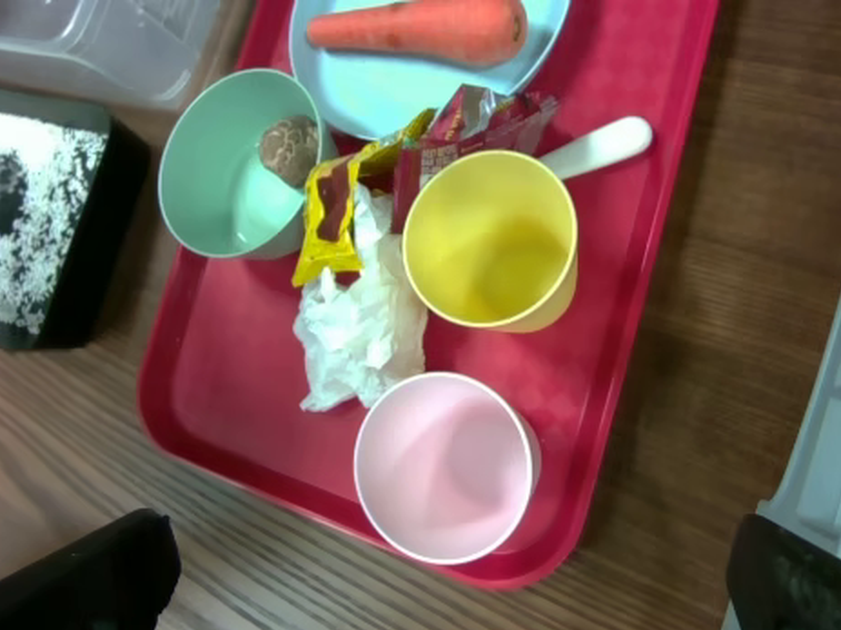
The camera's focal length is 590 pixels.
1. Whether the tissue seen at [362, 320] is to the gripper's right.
no
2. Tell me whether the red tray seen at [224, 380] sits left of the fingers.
yes
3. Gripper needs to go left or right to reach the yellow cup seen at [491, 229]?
right
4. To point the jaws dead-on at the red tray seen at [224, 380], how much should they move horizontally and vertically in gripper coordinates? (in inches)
5.8 left, then 4.7 down
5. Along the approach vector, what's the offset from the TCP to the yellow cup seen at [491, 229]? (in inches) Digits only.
8.7
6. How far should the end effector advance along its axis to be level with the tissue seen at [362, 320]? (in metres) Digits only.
0.197
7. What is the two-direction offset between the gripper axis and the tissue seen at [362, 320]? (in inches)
1.7 left, then 1.9 down
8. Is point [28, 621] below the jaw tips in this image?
yes
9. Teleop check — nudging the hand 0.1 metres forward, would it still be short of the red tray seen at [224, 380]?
yes
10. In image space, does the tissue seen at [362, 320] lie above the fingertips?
yes
